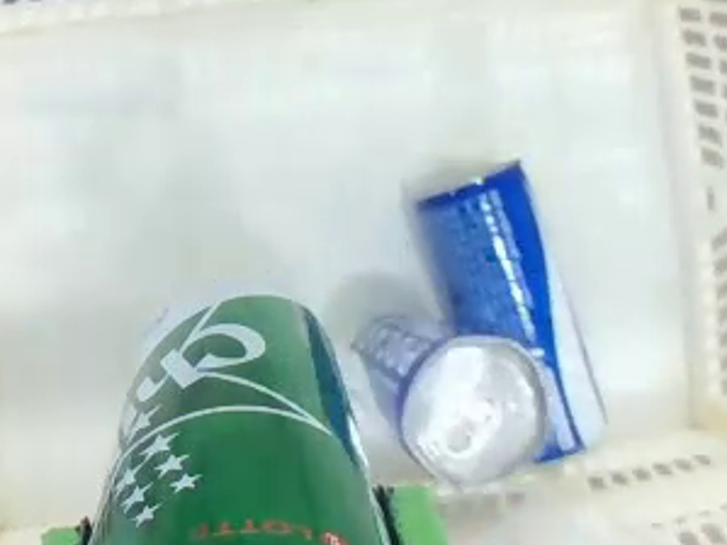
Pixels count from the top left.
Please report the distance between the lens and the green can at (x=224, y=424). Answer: Close to 14.7 cm.
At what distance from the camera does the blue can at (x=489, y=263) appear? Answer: 37.6 cm, roughly.
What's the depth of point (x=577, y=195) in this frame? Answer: Around 43.6 cm.
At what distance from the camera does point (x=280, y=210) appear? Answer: Point (x=280, y=210) sits about 41.1 cm away.
